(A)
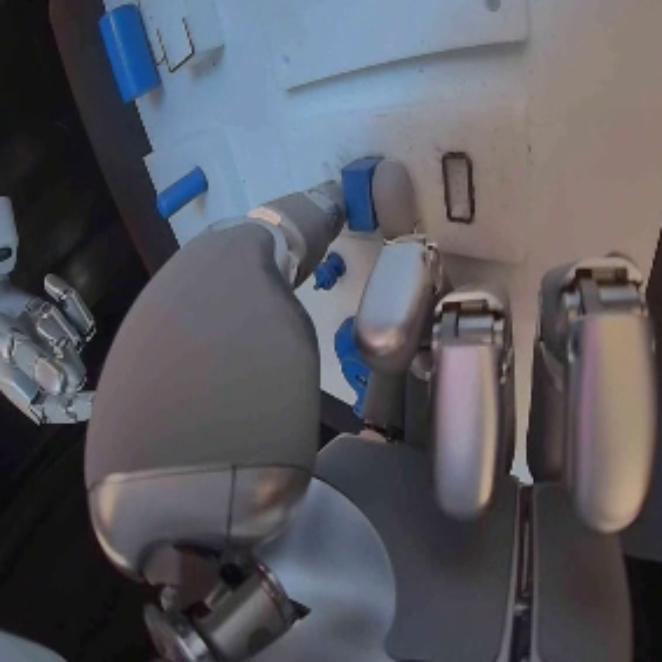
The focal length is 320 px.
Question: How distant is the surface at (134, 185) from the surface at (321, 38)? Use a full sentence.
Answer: The segment joining the surface at (321, 38) and the surface at (134, 185) has a length of 391mm.

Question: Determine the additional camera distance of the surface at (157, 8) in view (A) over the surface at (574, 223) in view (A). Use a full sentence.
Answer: Along the optical axis, the surface at (157, 8) in view (A) is offset behind the surface at (574, 223) in view (A) by 42mm.

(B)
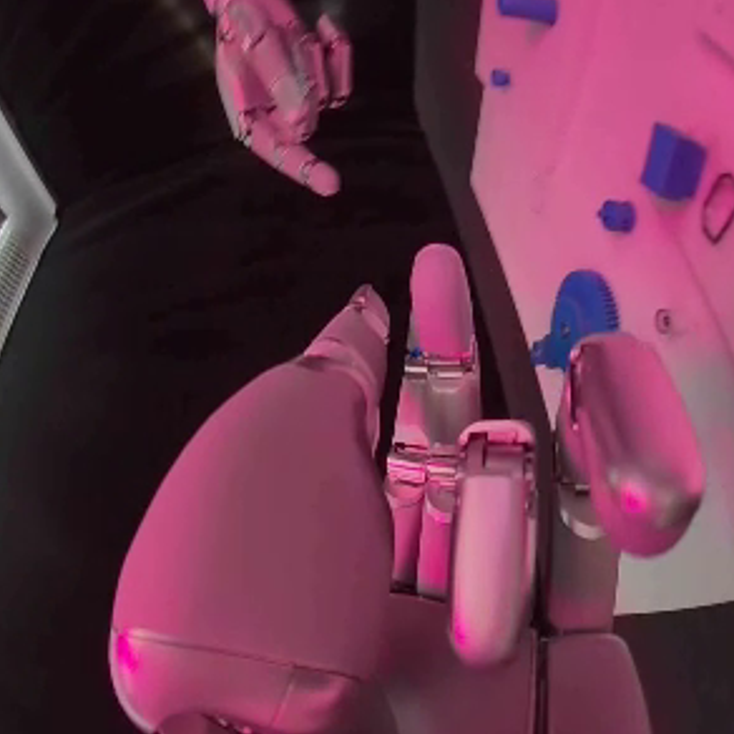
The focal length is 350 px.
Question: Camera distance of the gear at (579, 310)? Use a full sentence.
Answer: Seen from the camera, the gear at (579, 310) lies at a depth of 188mm.

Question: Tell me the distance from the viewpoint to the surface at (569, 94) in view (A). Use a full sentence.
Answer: Looking through the camera, the surface at (569, 94) in view (A) is about 71mm away.

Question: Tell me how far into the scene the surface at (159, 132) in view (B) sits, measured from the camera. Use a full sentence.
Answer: The estimated depth of the surface at (159, 132) in view (B) from the camera is 969mm.

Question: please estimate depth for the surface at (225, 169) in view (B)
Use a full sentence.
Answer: The distance between the lens and the surface at (225, 169) in view (B) is 976mm.

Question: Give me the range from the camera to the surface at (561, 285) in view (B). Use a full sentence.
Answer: Looking through the camera, the surface at (561, 285) in view (B) is about 210mm away.

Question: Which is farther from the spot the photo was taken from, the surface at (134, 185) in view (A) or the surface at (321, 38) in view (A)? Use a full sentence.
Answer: Of the two, the surface at (134, 185) in view (A) and the surface at (321, 38) in view (A), the farther is the surface at (134, 185) in view (A).

